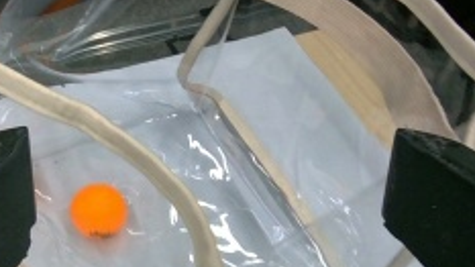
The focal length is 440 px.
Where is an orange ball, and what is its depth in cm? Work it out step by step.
Pixel: (98, 204)
Endpoints: (70, 210), (127, 210)
Span in pixels = 127 - 70 = 57 px
Physical span ~ 3.9 cm
Distance = focal length * physical span / span in pixels = 440 * 3.9 / 57 = 30.1 cm
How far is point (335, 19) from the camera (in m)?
0.28
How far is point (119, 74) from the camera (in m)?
0.41
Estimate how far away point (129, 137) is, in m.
0.16
